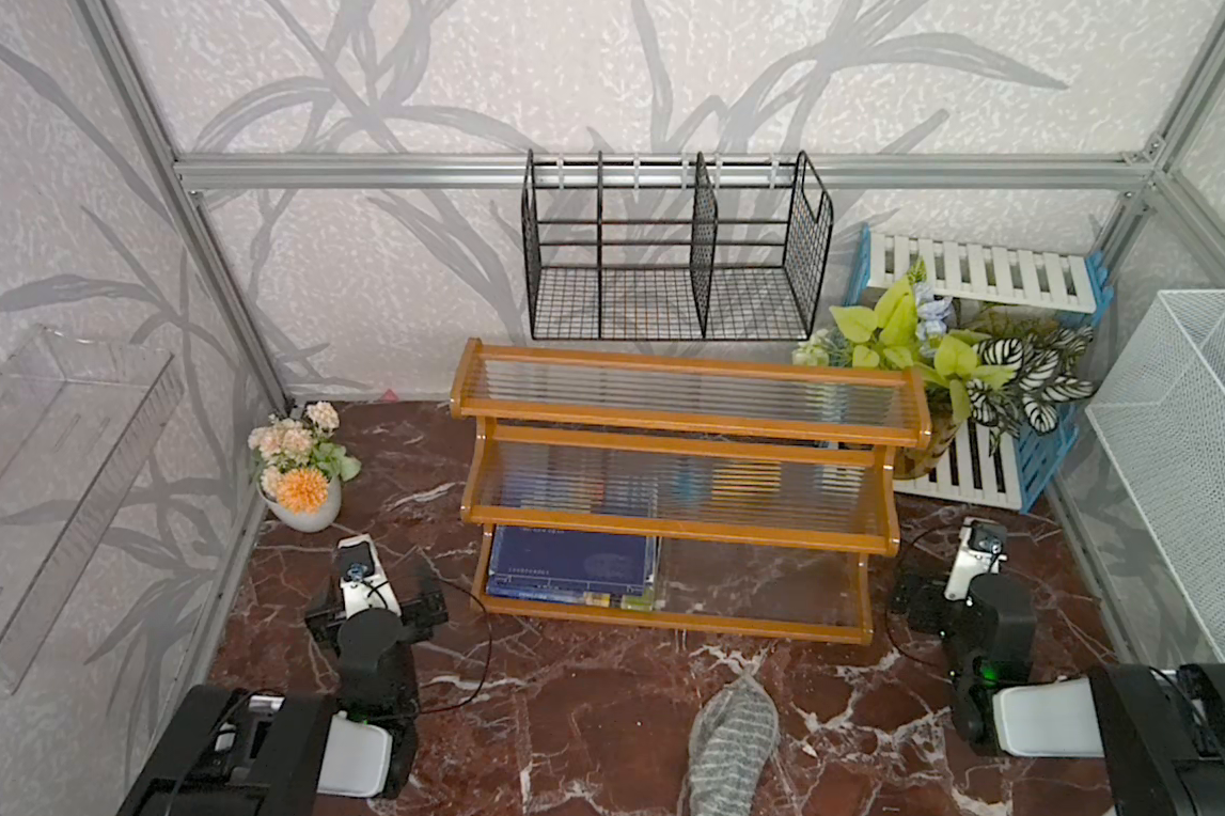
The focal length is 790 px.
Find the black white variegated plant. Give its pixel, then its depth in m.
(1041, 354), 0.913 m
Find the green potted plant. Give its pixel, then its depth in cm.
(906, 326), 94.3 cm
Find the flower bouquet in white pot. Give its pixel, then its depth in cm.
(299, 465), 99.9 cm
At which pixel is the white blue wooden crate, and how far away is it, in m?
(1008, 466), 1.133 m
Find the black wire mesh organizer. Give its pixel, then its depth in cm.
(654, 248), 107.3 cm
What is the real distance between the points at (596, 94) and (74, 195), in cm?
57.0
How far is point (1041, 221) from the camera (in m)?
1.044
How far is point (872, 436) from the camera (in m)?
0.793
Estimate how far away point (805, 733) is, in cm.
89.9
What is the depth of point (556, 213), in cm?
102.9
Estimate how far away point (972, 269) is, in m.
1.002
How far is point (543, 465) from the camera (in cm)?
110.8
